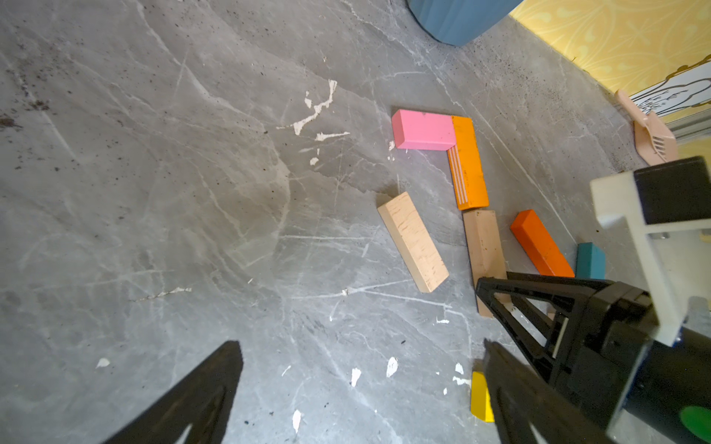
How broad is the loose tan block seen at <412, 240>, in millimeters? Approximately 28 millimeters.
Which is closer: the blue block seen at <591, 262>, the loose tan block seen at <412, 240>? The loose tan block, it seems.
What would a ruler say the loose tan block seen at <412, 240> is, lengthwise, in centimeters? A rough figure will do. Around 8 centimeters, longest side.
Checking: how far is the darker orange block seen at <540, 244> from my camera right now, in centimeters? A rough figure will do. That's 26 centimeters.
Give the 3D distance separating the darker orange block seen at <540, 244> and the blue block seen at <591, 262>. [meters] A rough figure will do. 0.09 meters or so.
